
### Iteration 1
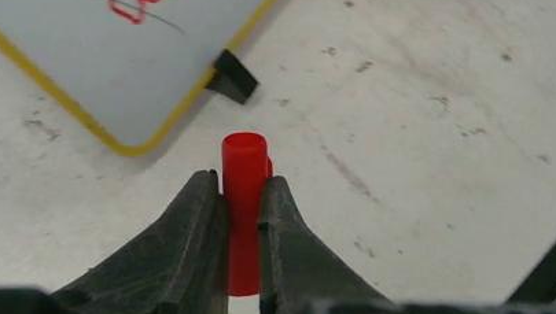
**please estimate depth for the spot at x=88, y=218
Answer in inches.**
13.2

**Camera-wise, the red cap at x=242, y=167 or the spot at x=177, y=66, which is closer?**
red cap at x=242, y=167


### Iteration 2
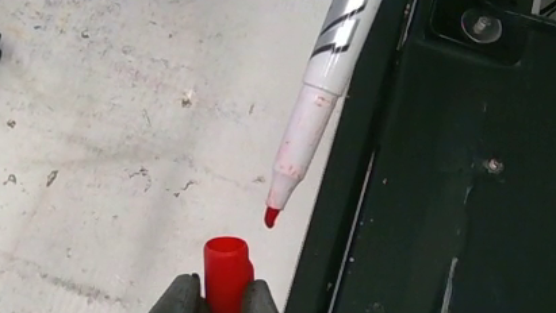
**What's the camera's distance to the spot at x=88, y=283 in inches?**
12.6

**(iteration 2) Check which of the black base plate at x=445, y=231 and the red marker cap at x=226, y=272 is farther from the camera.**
black base plate

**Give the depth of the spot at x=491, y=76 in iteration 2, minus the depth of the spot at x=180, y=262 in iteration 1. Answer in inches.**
13.1

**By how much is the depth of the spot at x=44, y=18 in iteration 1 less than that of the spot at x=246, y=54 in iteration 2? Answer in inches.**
5.6

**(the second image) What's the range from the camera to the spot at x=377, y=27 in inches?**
16.8

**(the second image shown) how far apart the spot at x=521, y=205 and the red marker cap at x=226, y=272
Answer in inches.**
11.8

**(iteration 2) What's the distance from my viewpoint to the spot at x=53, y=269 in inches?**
12.6

